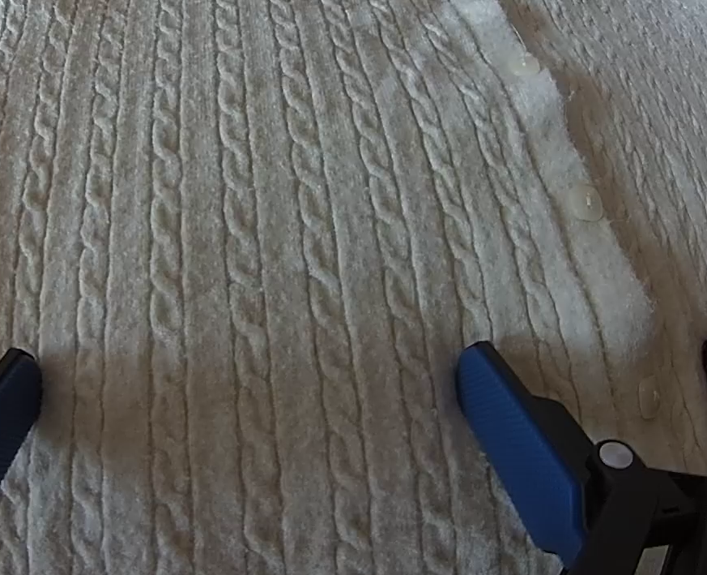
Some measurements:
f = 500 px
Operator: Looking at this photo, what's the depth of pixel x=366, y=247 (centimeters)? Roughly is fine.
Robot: 12
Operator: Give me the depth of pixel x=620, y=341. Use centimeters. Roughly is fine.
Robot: 13
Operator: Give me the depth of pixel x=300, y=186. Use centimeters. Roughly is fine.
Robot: 13
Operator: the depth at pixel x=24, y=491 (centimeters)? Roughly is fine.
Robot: 9
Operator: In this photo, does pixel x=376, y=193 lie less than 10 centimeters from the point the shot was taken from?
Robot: No
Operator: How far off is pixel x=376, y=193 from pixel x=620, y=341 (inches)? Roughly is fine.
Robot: 3
